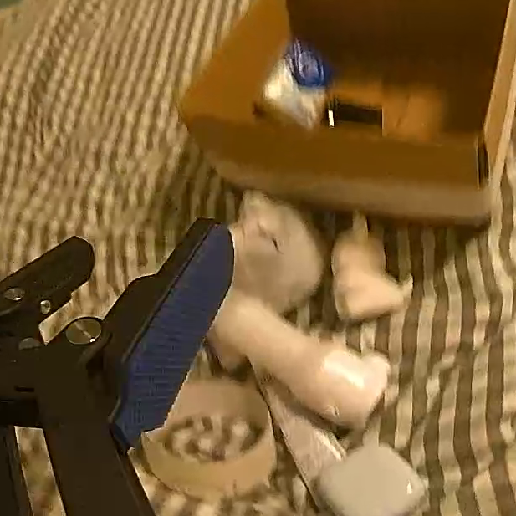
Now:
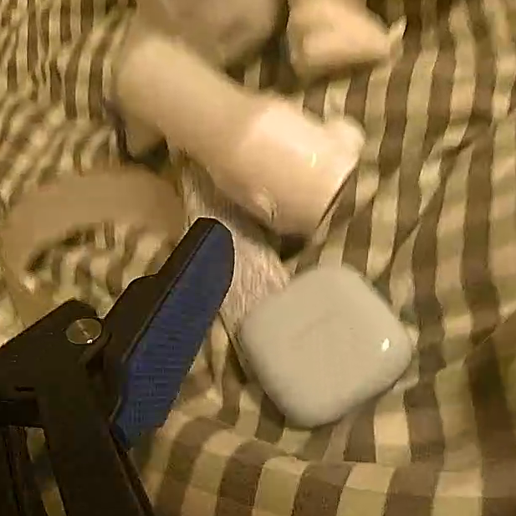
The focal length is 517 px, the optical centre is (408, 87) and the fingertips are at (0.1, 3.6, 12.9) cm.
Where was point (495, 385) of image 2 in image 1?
[474, 506]
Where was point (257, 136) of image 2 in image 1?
[324, 370]
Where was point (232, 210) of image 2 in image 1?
[304, 411]
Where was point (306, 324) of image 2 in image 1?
[360, 478]
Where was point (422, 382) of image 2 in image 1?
[432, 507]
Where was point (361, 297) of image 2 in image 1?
[393, 461]
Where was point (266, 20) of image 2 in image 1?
[316, 280]
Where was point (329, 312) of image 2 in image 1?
[375, 471]
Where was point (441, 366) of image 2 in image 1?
[443, 498]
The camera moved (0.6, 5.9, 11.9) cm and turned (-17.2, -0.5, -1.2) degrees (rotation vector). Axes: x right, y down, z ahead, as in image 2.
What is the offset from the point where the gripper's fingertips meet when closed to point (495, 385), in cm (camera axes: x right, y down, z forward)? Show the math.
Match in image 1: (474, 506)
Lens distortion: too large to triangulate
Depth ≈ 13.0 cm
Right of the camera ≈ 2.5 cm
Down from the camera ≈ 8.6 cm
Offset = (right, down, depth) - fingertips = (2.5, 8.6, 13.0) - (0.1, 3.6, 12.9) = (2.4, 5.0, 0.1) cm
Between the fingers? no
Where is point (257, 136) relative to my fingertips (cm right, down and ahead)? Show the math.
Match in image 1: (324, 370)
Lens distortion: too large to triangulate
Depth ≈ 18.1 cm
Right of the camera ≈ -5.5 cm
Down from the camera ≈ 1.8 cm
Offset = (right, down, depth) - fingertips = (-5.5, 1.8, 18.1) - (0.1, 3.6, 12.9) = (-5.6, -1.8, 5.2) cm
Between the fingers? no
